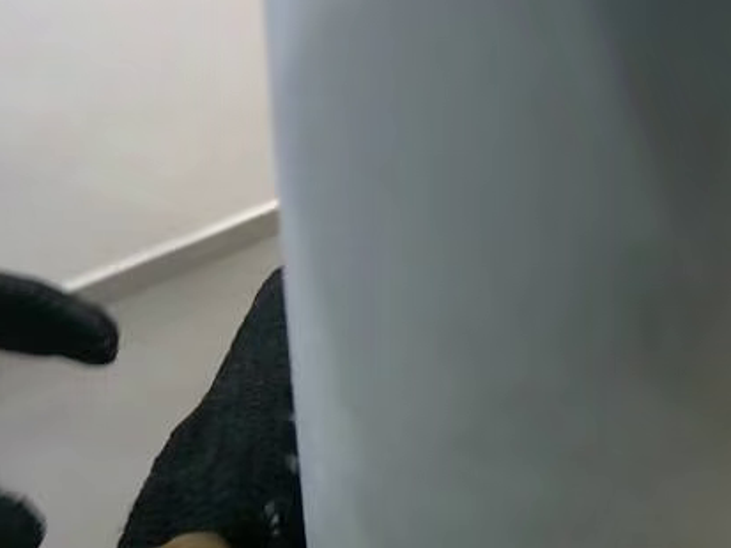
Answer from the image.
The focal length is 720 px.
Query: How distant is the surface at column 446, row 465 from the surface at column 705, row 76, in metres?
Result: It's about 0.036m.
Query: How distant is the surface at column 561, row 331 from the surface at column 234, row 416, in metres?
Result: It's about 0.036m.
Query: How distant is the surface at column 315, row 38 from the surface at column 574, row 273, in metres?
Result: It's about 0.025m.
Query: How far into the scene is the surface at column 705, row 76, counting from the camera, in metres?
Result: 0.040m, roughly.
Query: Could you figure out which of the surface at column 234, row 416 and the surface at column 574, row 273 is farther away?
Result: The surface at column 234, row 416 is the more distant one.
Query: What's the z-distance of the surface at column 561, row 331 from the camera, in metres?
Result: 0.050m or so.
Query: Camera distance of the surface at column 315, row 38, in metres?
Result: Close to 0.051m.
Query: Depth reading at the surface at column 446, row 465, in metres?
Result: The surface at column 446, row 465 sits about 0.060m away.
